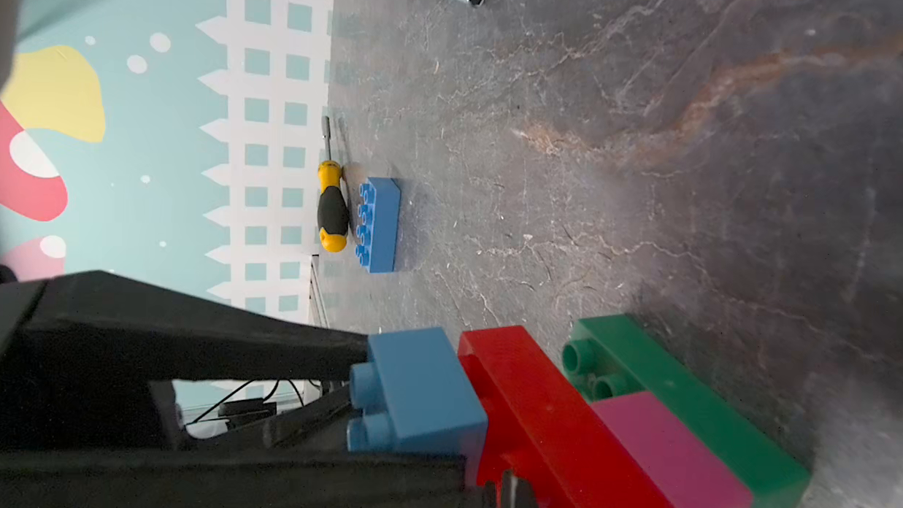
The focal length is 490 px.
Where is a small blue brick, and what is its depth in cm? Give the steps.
Location: (414, 395)
Endpoints: (350, 379), (485, 413)
Size in pixels = √((485 - 350)² + (413 - 379)²) = 139 px
True size ≈ 3.2 cm
Depth = focal length × true size / size in pixels = 490 × 3.2 / 139 = 11.3 cm
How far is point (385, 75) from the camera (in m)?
0.410
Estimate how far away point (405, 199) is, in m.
0.369
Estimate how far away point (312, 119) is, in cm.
71.6
